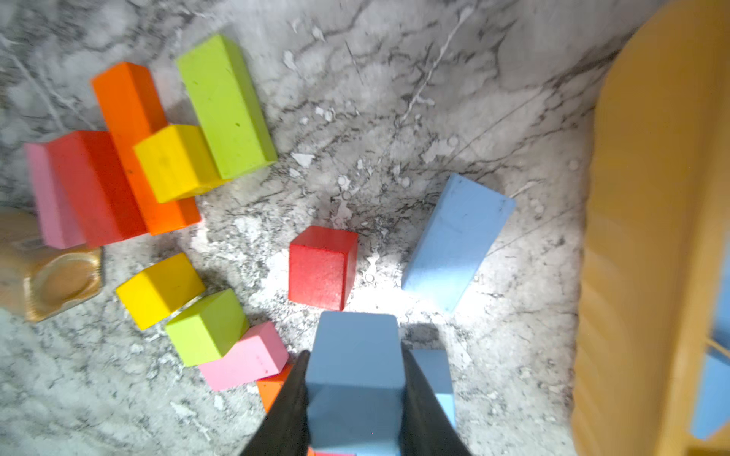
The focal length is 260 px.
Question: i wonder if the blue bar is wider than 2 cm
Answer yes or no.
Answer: Yes

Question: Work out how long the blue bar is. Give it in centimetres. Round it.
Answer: 6

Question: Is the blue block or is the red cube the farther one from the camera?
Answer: red cube

